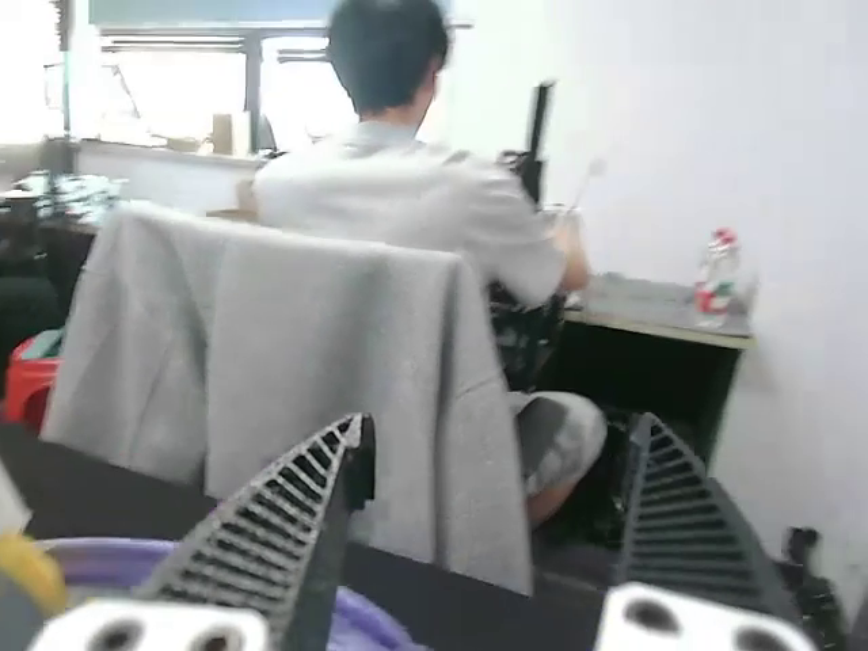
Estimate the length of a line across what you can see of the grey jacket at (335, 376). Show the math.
True size ≈ 48.3 cm
Edges: (76, 296), (513, 431)
Size in pixels = sqrt((513 - 76)^2 + (431 - 296)^2) = 457 px
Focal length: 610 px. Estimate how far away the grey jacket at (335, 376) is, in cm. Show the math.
Distance = focal length * true size / size in pixels = 610 * 48.3 / 457 = 64.5 cm
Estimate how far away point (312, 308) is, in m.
0.582
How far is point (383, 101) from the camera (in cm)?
84.6
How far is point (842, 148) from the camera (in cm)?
141.3
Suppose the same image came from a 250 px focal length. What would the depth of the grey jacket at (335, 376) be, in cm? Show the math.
Distance = focal length * true size / size in pixels = 250 * 48.3 / 457 = 26.4 cm
